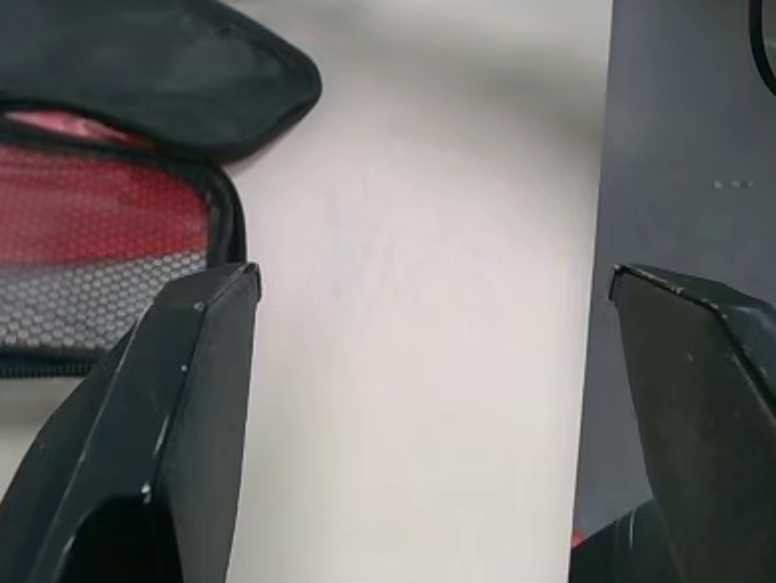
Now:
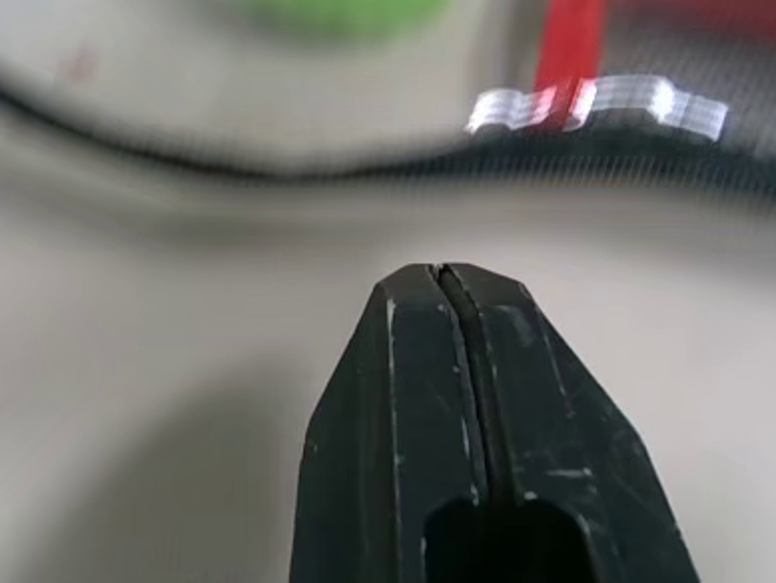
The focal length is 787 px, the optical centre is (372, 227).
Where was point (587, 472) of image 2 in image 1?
on the gripper
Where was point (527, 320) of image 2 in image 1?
on the gripper
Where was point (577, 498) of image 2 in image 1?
on the gripper
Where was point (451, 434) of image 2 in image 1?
on the gripper
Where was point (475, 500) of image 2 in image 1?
on the gripper
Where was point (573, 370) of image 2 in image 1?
on the gripper
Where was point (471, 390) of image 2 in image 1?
on the gripper
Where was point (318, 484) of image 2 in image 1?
on the gripper
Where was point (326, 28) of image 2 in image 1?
out of view
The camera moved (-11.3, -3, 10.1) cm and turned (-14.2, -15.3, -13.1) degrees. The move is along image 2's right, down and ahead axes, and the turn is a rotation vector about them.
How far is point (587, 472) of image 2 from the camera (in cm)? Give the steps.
Same point in image 1: it moves with the camera, so can't triangulate
Estimated depth ~ 6.2 cm
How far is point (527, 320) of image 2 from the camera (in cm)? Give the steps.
Same point in image 1: it moves with the camera, so can't triangulate
Estimated depth ~ 7.7 cm
